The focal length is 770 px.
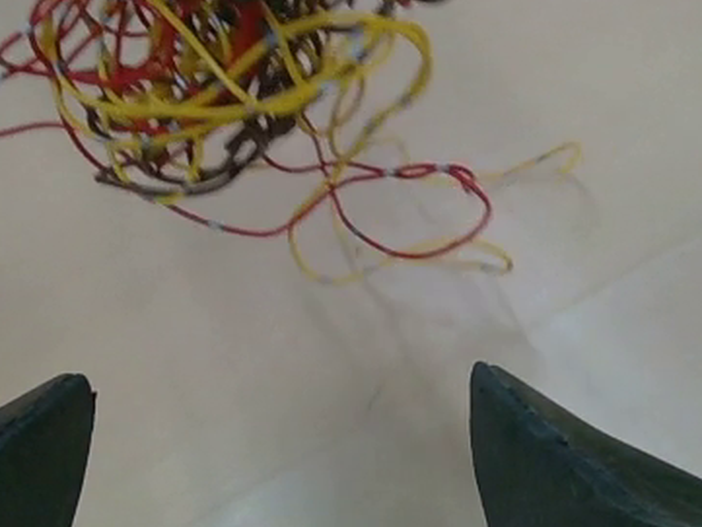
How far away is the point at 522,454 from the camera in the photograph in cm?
11.3

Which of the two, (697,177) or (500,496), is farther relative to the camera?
(697,177)

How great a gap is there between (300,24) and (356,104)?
0.600ft

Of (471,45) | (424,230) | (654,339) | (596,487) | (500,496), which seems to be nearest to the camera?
(596,487)

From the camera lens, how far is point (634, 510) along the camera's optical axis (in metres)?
0.08

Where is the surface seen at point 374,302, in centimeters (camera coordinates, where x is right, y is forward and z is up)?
(0.8, 27.4, -1.4)

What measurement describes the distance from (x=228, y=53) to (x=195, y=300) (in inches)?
6.52

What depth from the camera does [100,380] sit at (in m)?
0.29

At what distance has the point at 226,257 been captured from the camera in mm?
306

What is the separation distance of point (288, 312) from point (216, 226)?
2.16 inches

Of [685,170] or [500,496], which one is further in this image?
[685,170]

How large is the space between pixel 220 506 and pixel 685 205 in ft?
0.60

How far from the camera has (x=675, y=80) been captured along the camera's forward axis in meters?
0.28

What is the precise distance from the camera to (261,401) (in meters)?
0.27

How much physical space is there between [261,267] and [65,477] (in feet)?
0.57

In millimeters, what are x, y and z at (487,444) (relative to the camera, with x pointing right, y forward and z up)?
(24, 136, -32)

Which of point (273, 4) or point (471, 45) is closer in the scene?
point (273, 4)

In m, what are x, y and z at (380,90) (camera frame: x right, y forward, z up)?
(0.012, 0.325, 0.072)

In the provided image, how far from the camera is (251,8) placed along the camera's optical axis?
0.14 m

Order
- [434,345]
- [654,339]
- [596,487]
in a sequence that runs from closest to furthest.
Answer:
[596,487], [654,339], [434,345]

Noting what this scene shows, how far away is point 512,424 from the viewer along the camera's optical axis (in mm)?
120

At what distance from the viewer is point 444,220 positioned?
0.925ft

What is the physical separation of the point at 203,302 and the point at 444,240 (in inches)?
3.78
